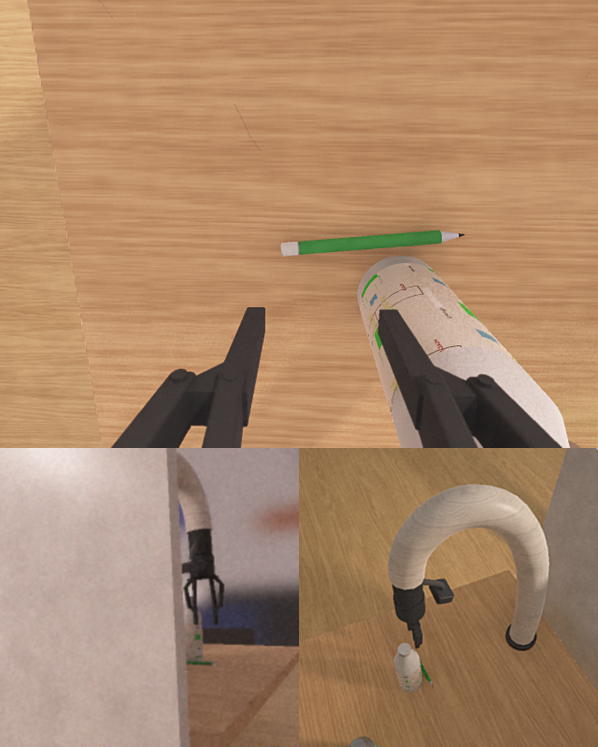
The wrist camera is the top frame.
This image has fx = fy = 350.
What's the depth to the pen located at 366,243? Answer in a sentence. From where the picture was taken, the pen located at 366,243 is about 24.4 cm away.
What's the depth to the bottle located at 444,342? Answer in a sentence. From where the picture was taken, the bottle located at 444,342 is about 15.2 cm away.
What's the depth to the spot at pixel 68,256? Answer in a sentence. From where the picture was taken, the spot at pixel 68,256 is about 101.8 cm away.
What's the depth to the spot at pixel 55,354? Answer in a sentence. From where the picture was taken, the spot at pixel 55,354 is about 110.3 cm away.
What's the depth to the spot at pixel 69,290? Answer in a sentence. From where the picture was taken, the spot at pixel 69,290 is about 104.6 cm away.
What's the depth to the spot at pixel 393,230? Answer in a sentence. From where the picture was taken, the spot at pixel 393,230 is about 25.1 cm away.
